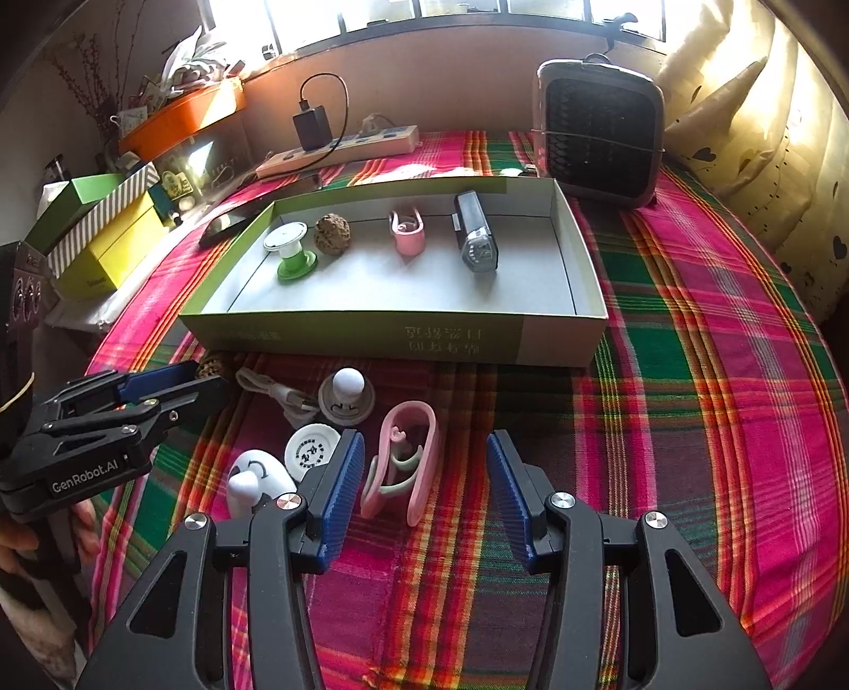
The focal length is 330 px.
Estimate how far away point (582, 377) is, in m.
0.146
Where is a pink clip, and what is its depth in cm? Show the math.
Pixel: (419, 468)
Opposite edges: (377, 455), (435, 471)
Size in pixels = √((435 - 377)² + (471 - 455)²) = 60 px
Real size ≈ 2.2 cm
Distance = focal length × real size / size in pixels = 330 × 2.2 / 60 = 12.1 cm
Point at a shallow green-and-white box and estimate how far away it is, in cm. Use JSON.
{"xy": [370, 300], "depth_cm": 19.7}
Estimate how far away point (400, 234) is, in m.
0.207
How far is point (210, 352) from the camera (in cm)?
19.5
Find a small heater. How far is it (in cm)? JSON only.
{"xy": [597, 113], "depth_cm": 17.9}
